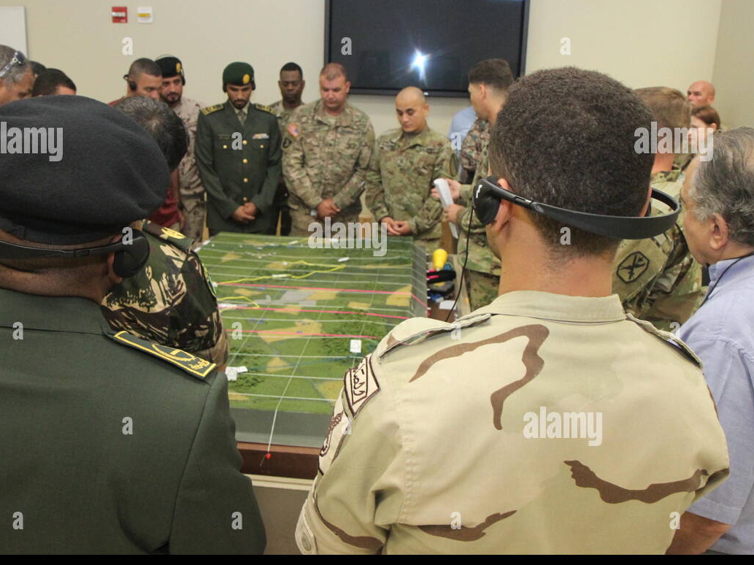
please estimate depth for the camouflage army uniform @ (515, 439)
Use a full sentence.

The camera is separated from the camouflage army uniform @ (515, 439) by 1017mm.

